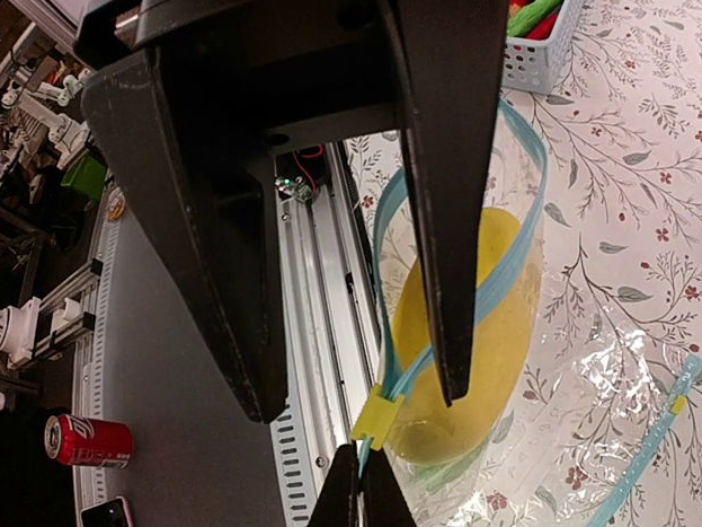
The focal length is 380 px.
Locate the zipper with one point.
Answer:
(522, 246)

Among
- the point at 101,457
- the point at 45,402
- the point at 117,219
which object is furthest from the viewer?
the point at 45,402

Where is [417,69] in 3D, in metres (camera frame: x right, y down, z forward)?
(0.010, -0.030, 0.054)

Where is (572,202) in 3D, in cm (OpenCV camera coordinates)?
(20.4, -5.6, 31.0)

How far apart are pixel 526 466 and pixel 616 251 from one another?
193 millimetres

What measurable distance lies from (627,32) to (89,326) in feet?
3.08

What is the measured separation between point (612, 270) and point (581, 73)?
24.5 cm

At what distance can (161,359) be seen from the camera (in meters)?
0.46

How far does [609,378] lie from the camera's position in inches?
9.58

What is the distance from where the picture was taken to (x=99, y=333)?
551 mm

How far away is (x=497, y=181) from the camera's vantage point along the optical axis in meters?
0.35

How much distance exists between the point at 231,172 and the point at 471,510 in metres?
0.30

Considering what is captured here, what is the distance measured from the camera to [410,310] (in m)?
0.11

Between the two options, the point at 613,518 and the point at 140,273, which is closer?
the point at 613,518

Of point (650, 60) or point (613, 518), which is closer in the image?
point (613, 518)

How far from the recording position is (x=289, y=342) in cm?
38.0

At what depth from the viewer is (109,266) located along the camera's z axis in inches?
24.09

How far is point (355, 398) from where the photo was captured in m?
0.33
